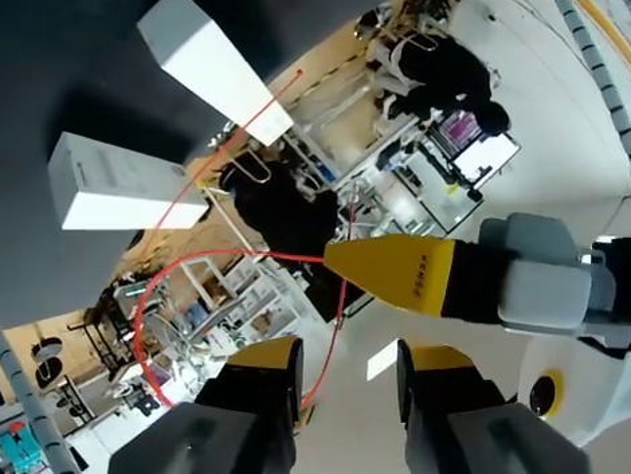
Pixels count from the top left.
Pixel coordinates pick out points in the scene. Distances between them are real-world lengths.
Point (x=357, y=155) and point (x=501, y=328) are 3.53 m apart.
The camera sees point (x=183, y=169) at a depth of 0.49 m.
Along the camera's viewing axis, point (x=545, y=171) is 2.71 m out.
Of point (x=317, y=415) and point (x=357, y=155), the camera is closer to point (x=317, y=415).
